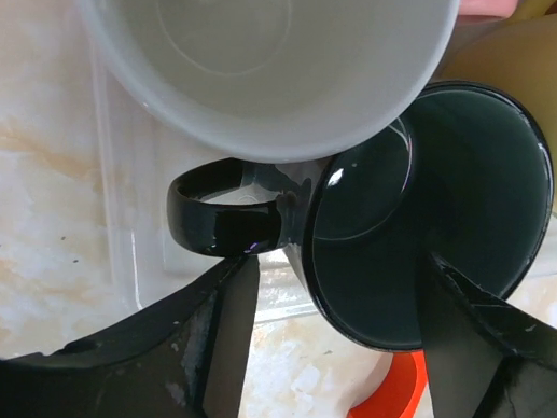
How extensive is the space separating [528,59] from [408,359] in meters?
0.165

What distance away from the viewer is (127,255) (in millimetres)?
209

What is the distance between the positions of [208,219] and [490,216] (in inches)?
4.18

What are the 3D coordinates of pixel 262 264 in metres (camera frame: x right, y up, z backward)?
(-0.007, -0.026, -0.226)

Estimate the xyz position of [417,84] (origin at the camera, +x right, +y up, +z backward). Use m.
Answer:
(0.033, 0.029, -0.106)

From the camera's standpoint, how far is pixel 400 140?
0.669 ft

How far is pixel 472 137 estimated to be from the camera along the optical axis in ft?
0.530

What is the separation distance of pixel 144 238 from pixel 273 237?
0.093 meters

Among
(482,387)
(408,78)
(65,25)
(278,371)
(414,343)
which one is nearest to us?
(482,387)

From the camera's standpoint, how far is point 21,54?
0.177m

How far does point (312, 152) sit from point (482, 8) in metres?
0.064

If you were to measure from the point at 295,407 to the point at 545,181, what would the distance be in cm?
18.2

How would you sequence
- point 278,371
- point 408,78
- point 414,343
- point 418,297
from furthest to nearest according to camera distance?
point 278,371, point 414,343, point 418,297, point 408,78

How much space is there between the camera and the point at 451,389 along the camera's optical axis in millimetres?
93

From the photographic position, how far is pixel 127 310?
0.216m

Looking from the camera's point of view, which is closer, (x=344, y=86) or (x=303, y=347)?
(x=344, y=86)

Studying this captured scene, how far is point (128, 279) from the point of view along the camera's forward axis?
212mm

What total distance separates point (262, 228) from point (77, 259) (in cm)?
10.7

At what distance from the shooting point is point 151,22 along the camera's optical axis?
184 mm

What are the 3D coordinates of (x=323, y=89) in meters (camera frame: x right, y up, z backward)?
(0.012, 0.032, -0.125)

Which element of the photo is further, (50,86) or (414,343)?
(50,86)

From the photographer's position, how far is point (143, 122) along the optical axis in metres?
0.194

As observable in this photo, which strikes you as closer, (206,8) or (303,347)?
(206,8)
